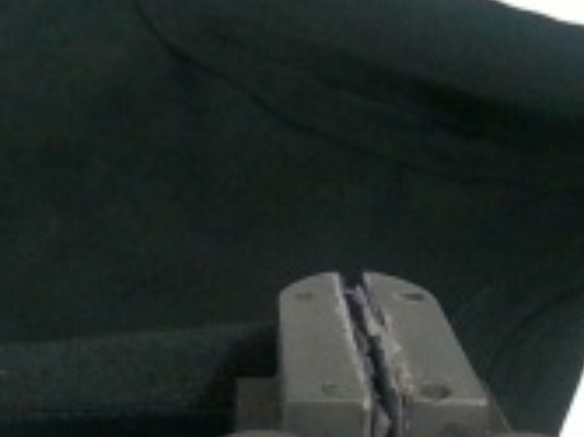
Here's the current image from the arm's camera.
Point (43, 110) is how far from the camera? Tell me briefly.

27 cm from the camera.

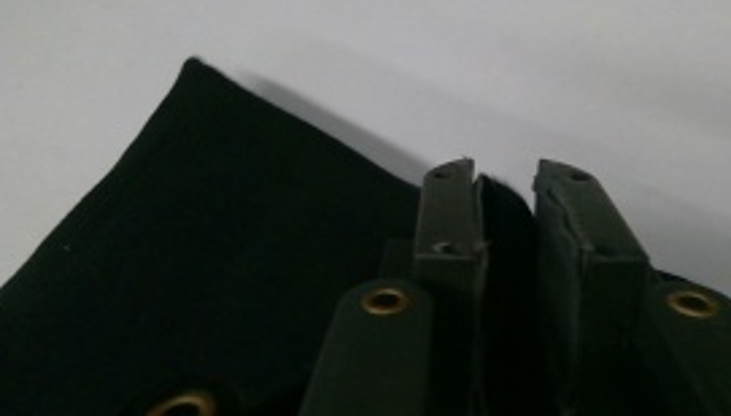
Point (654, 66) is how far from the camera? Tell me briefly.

16 cm from the camera.

